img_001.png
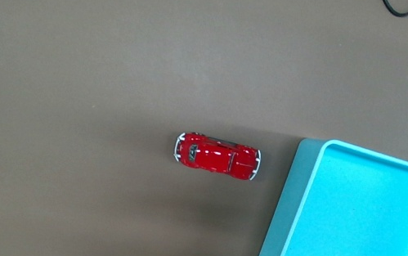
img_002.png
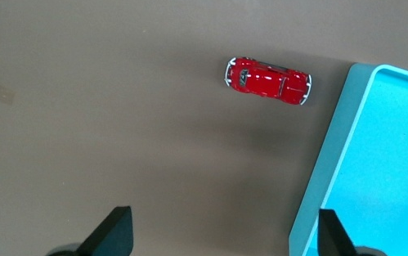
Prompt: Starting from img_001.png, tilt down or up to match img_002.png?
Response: down

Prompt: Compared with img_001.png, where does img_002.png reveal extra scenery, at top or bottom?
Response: bottom

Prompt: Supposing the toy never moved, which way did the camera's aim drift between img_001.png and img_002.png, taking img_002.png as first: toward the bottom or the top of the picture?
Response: the top

